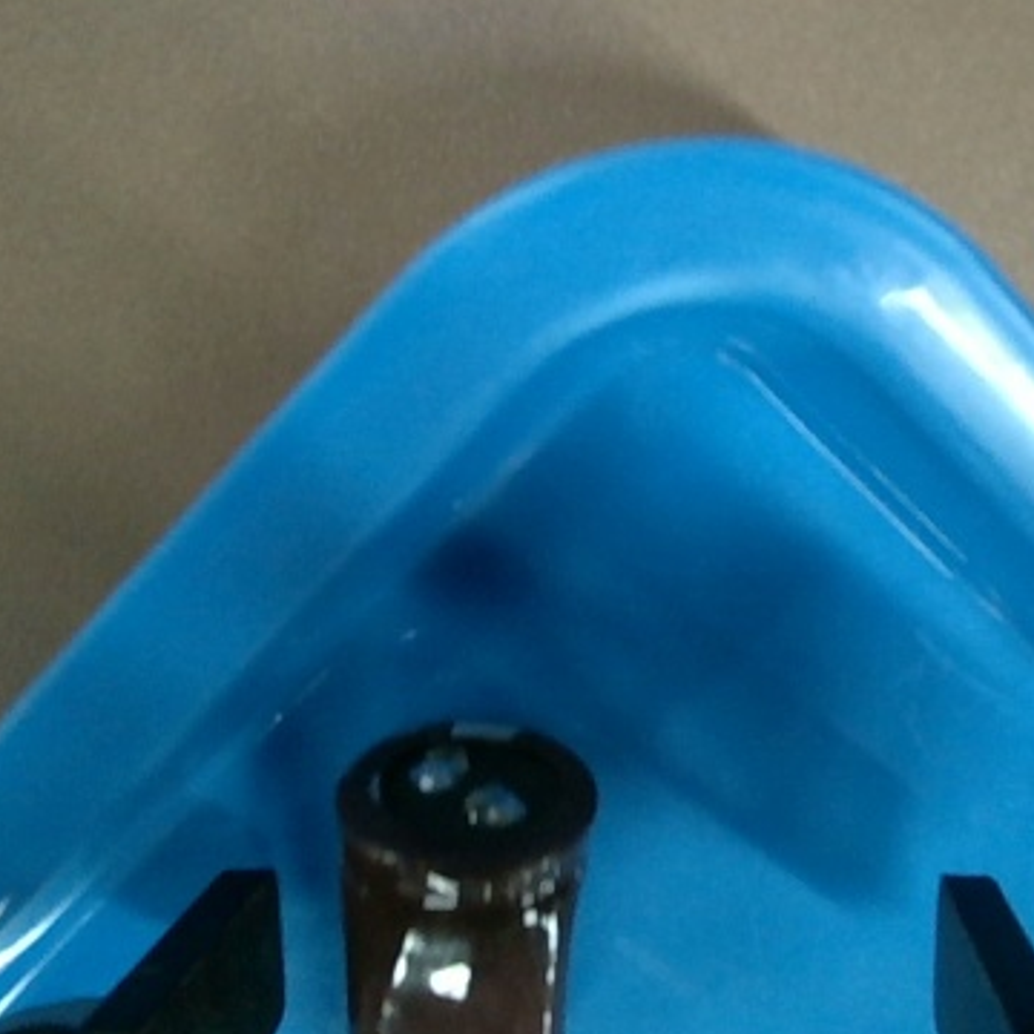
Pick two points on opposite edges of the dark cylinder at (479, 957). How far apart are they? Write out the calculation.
Actual span ≈ 2.4 cm
Opposite edges: (348, 957), (567, 957)
Span in the image = 567 - 348 = 219 px
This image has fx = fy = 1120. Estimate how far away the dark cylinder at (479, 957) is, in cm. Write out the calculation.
Depth = focal length · actual span / span in the image = 1120 · 2.4 / 219 = 12.3 cm
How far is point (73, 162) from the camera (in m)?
0.118
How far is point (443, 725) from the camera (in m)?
0.139
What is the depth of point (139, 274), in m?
0.122
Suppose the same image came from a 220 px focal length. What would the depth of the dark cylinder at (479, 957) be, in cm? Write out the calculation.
Depth = focal length · actual span / span in the image = 220 · 2.4 / 219 = 2.4 cm
